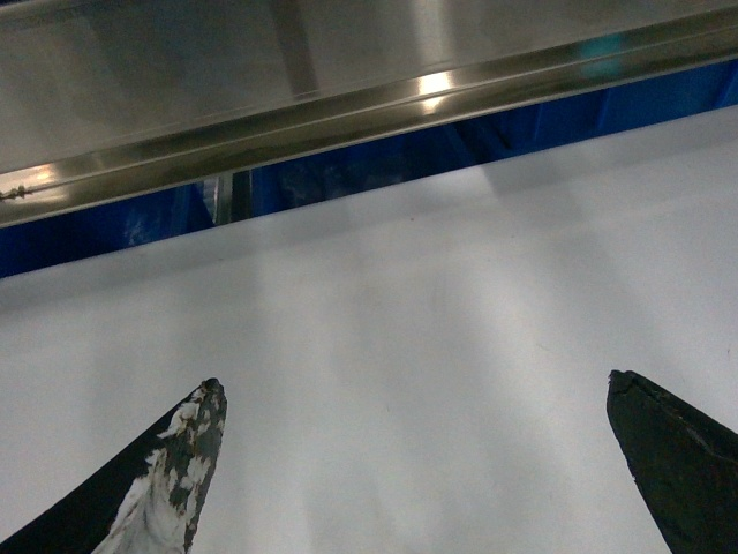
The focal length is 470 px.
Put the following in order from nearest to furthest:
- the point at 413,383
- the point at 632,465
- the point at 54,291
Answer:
the point at 632,465 < the point at 413,383 < the point at 54,291

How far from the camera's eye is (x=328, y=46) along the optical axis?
0.220m

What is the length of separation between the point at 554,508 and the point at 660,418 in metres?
0.171

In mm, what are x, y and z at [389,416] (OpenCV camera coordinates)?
(5, 71, 260)

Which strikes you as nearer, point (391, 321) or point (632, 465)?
point (632, 465)

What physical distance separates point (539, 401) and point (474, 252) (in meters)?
0.105

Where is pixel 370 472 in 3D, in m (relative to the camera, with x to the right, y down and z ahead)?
(-0.005, 0.097, 0.245)

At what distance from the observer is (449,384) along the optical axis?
266 mm

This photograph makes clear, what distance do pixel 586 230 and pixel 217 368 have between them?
0.255 meters

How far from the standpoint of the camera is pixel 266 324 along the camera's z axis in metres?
0.296

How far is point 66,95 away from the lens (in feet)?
0.690

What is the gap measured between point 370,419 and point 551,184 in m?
0.210

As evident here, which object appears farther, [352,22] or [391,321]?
[391,321]

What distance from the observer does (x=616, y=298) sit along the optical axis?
0.936ft

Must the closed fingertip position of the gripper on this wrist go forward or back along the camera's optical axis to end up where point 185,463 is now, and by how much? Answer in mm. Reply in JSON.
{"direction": "back", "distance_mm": 20}

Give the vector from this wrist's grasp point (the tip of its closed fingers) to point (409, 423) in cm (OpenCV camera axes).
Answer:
(0.8, 5.2, 15.6)

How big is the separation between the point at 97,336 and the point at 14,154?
4.87 inches

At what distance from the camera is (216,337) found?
295 millimetres

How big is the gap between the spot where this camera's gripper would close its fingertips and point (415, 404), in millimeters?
168

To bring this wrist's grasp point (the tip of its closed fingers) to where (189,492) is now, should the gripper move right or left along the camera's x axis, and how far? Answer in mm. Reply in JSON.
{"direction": "left", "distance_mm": 42}

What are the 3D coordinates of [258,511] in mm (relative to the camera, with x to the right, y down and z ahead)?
(-62, 116, 240)

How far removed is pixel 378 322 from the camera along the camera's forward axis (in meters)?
0.290

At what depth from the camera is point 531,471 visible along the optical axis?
0.238m

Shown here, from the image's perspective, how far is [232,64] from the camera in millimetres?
216

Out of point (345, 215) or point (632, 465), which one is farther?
point (345, 215)

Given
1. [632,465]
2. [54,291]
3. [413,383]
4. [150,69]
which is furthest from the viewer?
[54,291]
